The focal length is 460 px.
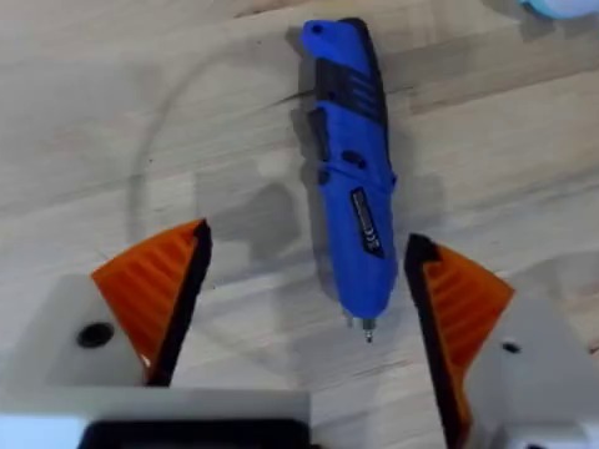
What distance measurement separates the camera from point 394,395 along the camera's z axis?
382mm

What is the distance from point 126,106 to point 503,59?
27.4cm

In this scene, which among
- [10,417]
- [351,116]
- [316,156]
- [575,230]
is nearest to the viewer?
[10,417]

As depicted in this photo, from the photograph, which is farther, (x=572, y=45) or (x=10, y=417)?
(x=572, y=45)

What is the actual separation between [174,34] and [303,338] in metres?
0.240

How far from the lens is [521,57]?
340 millimetres

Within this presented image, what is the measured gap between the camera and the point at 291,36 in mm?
313

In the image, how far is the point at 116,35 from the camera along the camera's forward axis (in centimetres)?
29.8

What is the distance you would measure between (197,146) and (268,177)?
0.054 meters

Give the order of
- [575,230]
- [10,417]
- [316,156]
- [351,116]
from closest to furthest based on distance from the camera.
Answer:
[10,417] → [351,116] → [316,156] → [575,230]

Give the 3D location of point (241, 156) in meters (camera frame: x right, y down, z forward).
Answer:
(-0.041, -0.048, 0.324)

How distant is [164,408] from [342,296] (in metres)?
0.223

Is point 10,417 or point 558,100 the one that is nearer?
point 10,417

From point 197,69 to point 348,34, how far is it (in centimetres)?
10.4

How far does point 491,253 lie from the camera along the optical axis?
36.8cm

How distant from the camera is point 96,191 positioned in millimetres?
315

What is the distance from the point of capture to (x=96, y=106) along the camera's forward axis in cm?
30.4

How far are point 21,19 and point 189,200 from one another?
0.155 metres

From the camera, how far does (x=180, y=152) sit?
0.318 m

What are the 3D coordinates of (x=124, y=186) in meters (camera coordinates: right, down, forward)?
(-0.122, -0.026, 0.317)

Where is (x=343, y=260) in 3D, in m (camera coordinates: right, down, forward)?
(0.030, 0.024, 0.315)

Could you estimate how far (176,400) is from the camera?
0.112 metres
